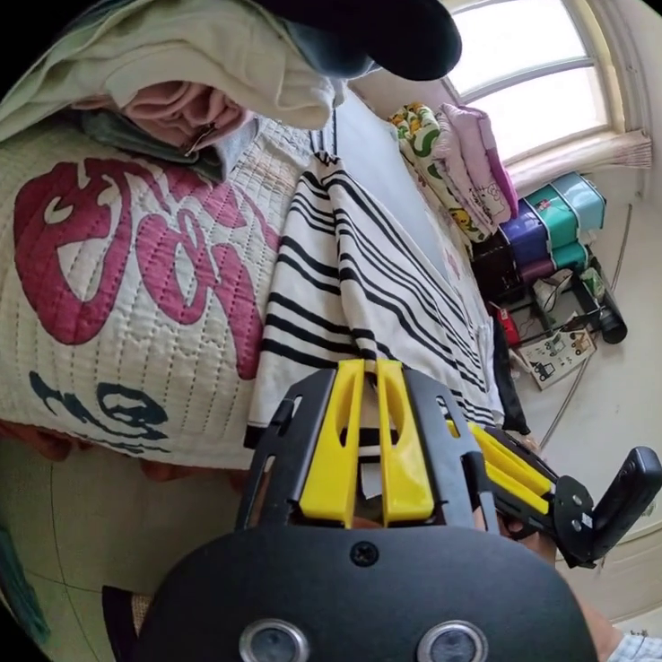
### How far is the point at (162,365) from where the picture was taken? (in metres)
0.128m

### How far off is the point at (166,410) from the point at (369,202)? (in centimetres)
34.1cm

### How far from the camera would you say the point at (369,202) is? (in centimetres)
33.4cm

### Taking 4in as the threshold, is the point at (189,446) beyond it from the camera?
yes

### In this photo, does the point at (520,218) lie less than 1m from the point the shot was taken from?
no

